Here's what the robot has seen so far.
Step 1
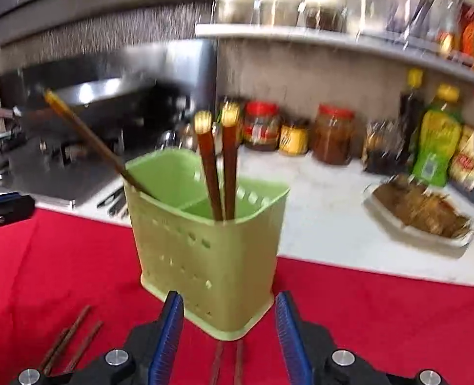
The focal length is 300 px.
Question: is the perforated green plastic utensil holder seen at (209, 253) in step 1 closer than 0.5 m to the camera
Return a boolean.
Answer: true

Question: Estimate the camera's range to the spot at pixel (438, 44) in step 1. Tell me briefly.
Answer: About 0.470 m.

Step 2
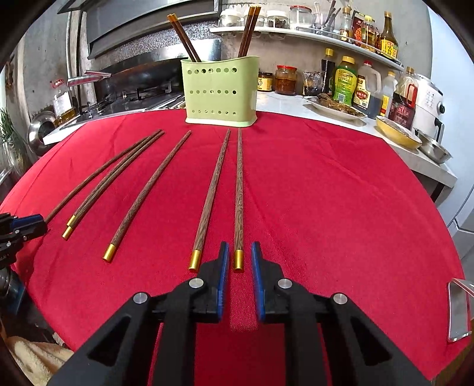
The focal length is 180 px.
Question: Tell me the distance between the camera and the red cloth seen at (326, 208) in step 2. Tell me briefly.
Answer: 0.169 m, roughly.

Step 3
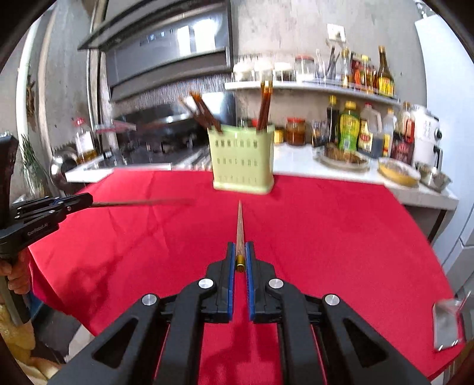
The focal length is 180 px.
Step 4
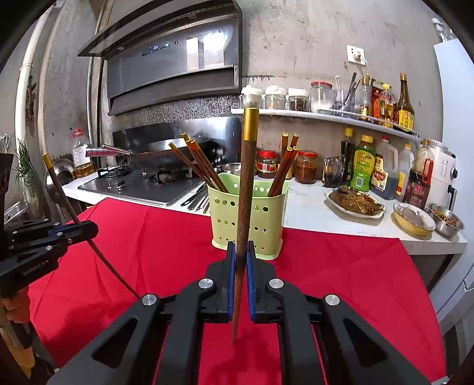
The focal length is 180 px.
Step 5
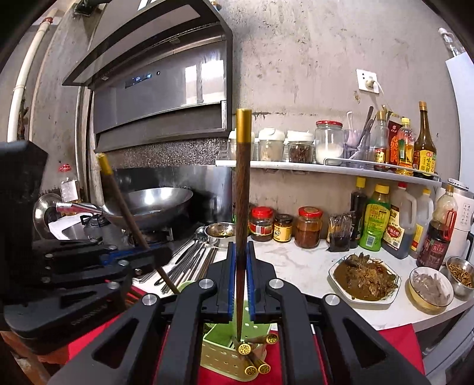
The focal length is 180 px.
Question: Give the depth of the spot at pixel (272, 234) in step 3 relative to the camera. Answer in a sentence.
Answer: Its depth is about 0.283 m.

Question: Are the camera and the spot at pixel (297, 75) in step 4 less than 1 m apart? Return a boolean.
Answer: true

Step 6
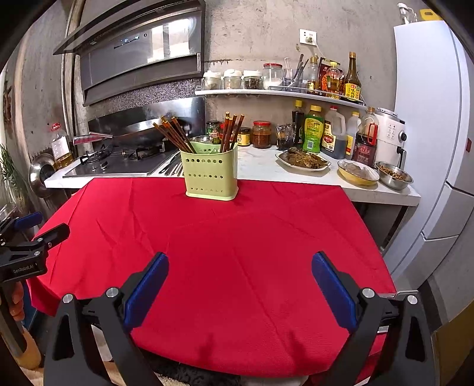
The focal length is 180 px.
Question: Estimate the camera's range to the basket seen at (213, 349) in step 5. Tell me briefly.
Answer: About 0.168 m.

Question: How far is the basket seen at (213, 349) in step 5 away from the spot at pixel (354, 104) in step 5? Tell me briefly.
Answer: Roughly 0.749 m.

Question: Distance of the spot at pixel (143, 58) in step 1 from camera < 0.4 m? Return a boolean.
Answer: false

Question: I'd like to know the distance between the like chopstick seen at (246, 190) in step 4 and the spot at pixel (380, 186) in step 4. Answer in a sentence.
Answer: I'd say 0.789 m.

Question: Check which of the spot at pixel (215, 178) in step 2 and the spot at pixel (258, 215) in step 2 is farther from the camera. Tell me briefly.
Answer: The spot at pixel (215, 178) in step 2, I'd say.

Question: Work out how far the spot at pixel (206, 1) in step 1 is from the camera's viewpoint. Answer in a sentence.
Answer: I'd say 0.631 m.

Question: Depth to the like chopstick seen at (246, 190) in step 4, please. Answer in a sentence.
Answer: The depth is 0.089 m.

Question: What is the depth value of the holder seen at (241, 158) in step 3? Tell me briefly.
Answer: Roughly 0.380 m.

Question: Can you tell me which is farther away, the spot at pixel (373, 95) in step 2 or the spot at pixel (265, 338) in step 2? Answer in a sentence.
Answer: It would be the spot at pixel (373, 95) in step 2.

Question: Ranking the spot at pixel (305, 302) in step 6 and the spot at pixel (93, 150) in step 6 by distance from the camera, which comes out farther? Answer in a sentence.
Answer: That's the spot at pixel (93, 150) in step 6.

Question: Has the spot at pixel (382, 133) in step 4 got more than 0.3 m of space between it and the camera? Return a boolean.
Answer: true

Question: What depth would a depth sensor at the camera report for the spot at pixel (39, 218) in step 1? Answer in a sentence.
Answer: It's roughly 0.422 m from the lens.

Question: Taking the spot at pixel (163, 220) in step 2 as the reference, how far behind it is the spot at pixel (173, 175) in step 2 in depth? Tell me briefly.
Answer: Roughly 0.050 m.

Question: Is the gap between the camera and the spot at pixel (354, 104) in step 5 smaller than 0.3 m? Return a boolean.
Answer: false

